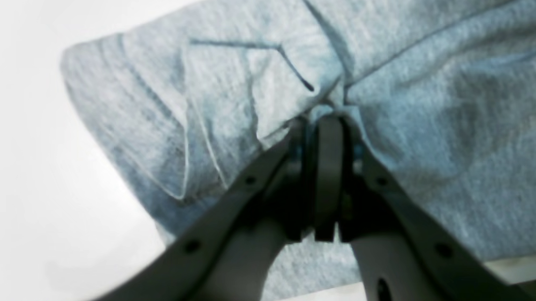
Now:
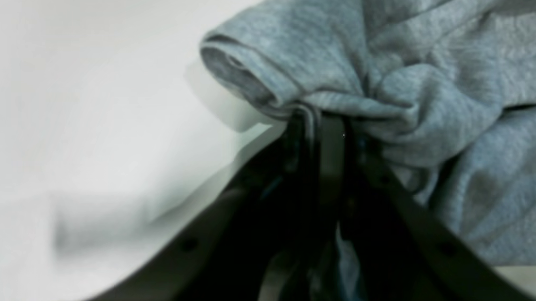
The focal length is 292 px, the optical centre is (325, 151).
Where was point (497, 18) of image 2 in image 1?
out of view
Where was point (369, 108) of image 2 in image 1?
moved
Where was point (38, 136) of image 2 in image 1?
out of view
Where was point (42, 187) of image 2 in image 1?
out of view
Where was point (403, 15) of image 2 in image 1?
out of view
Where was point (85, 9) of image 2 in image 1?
out of view
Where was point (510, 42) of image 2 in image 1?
out of view
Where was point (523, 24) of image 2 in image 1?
out of view
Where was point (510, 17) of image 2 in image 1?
out of view
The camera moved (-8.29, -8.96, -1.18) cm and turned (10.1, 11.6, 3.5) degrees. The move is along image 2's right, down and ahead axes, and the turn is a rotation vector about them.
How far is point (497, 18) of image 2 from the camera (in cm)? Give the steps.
In image 1: out of view, so can't triangulate
Depth by eye ≈ 13.9 cm
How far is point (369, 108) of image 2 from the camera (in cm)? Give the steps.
In image 1: it moved, so can't triangulate
Depth by eye ≈ 11.4 cm
